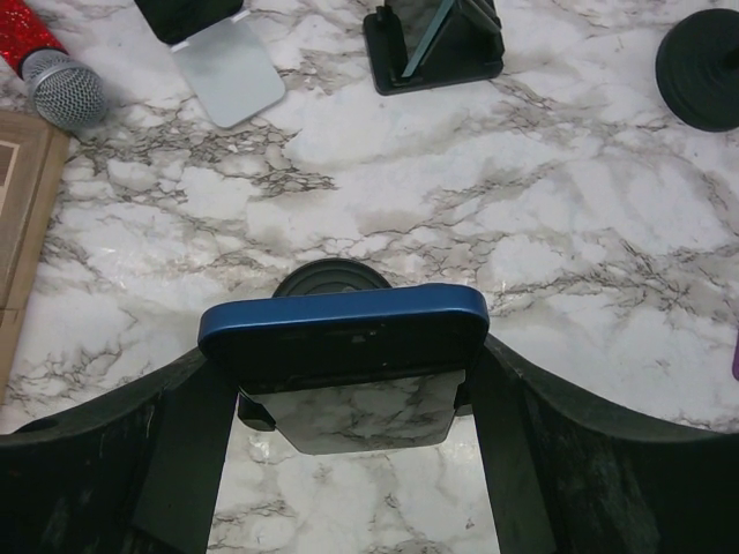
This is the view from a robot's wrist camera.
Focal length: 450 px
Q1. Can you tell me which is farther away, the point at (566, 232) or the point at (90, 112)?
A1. point at (566, 232)

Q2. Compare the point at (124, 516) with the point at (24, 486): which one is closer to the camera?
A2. point at (24, 486)

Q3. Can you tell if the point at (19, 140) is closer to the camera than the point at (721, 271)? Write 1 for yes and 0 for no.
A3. 1

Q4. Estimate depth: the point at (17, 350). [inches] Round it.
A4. 14

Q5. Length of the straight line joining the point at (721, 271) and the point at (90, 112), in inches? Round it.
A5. 22

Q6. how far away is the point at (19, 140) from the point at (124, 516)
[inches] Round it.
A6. 14

